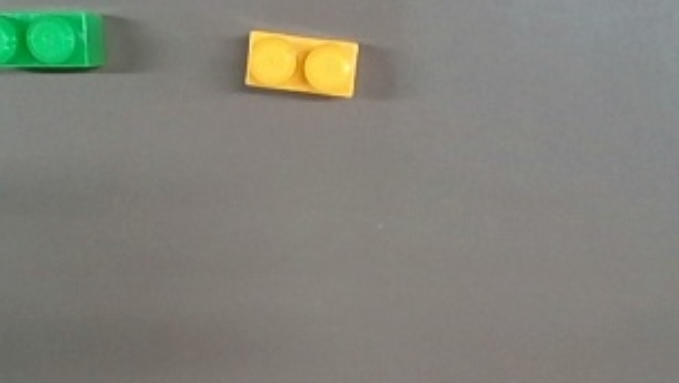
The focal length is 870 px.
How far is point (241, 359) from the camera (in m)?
0.575
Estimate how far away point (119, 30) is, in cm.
52.4
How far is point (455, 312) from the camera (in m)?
0.570
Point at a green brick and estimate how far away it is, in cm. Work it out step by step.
Position in the image: (7, 41)
Edge pixels: (37, 12), (37, 67)
Apparent size = 67 - 12 = 55 px
True size ~ 3.1 cm
Distance = focal length * true size / apparent size = 870 * 3.1 / 55 = 49.0 cm
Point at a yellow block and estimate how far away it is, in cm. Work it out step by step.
Position in the image: (283, 63)
Edge pixels: (247, 57), (356, 70)
Apparent size = sqrt((356 - 247)**2 + (70 - 57)**2) = 110 px
True size ~ 6.1 cm
Distance = focal length * true size / apparent size = 870 * 6.1 / 110 = 48.2 cm
